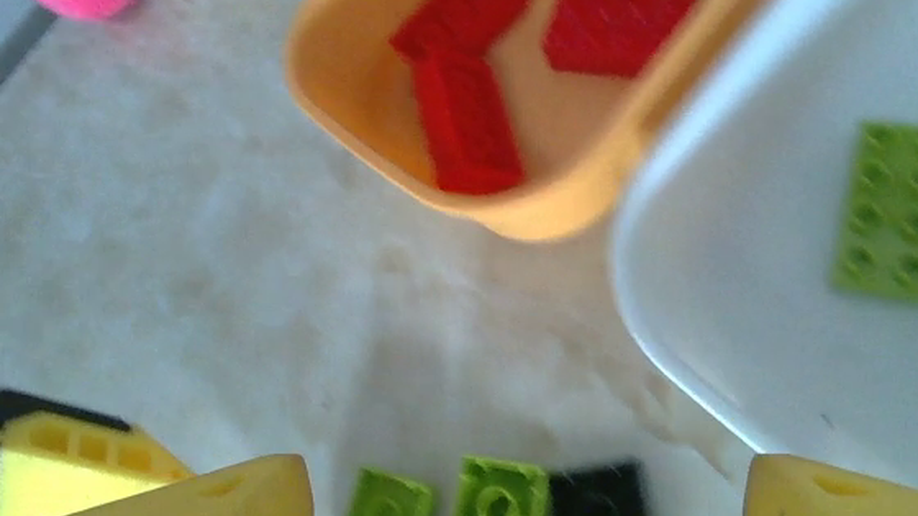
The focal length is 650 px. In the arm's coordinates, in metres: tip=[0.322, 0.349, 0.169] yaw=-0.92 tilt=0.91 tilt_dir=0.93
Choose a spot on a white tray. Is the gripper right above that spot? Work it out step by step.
White tray: pixel (787, 336)
Going straight down, the gripper lands at: (670, 510)
Offset right in the image ≈ 0.047 m
Offset up in the image ≈ 0.057 m
Image right, in the arm's axes = (cos(yaw), sin(yaw)) = (cos(-0.92), sin(-0.92)) = (0.606, -0.796)
Image up, in the arm's axes = (-sin(yaw), cos(yaw)) = (0.796, 0.606)
Move = offset right * image right + offset up * image up = 0.047 * (0.606, -0.796) + 0.057 * (0.796, 0.606) = (0.074, -0.003) m
Target = tip + move = (0.322, 0.349) + (0.074, -0.003) = (0.396, 0.346) m
Distance to move = sqrt(0.074^2 + (-0.003)^2) = 0.074 m
Lined up (within 0.02 m)? 0.074 >= 0.02, so no
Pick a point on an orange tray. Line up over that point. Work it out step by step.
Orange tray: pixel (541, 213)
Going straight down, the gripper lands at: (670, 510)
Offset right in the image ≈ -0.030 m
Offset up in the image ≈ 0.097 m
Image right, in the arm's axes = (cos(yaw), sin(yaw)) = (cos(-0.92), sin(-0.92)) = (0.606, -0.796)
Image up, in the arm's axes = (-sin(yaw), cos(yaw)) = (0.796, 0.606)
Move = offset right * image right + offset up * image up = -0.030 * (0.606, -0.796) + 0.097 * (0.796, 0.606) = (0.059, 0.083) m
Target = tip + move = (0.322, 0.349) + (0.059, 0.083) = (0.381, 0.432) m
Distance to move = sqrt(0.059^2 + 0.083^2) = 0.102 m
Lined up to begin with (within 0.02 m)? 0.102 >= 0.02, so no
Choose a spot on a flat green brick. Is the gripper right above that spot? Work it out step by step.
Flat green brick: pixel (892, 208)
Going straight down, the gripper lands at: (670, 510)
Offset right in the image ≈ 0.086 m
Offset up in the image ≈ 0.095 m
Image right, in the arm's axes = (cos(yaw), sin(yaw)) = (cos(-0.92), sin(-0.92)) = (0.606, -0.796)
Image up, in the arm's axes = (-sin(yaw), cos(yaw)) = (0.796, 0.606)
Move = offset right * image right + offset up * image up = 0.086 * (0.606, -0.796) + 0.095 * (0.796, 0.606) = (0.128, -0.011) m
Target = tip + move = (0.322, 0.349) + (0.128, -0.011) = (0.450, 0.338) m
Distance to move = sqrt(0.128^2 + (-0.011)^2) = 0.128 m
Lined up (within 0.02 m)? 0.128 >= 0.02, so no
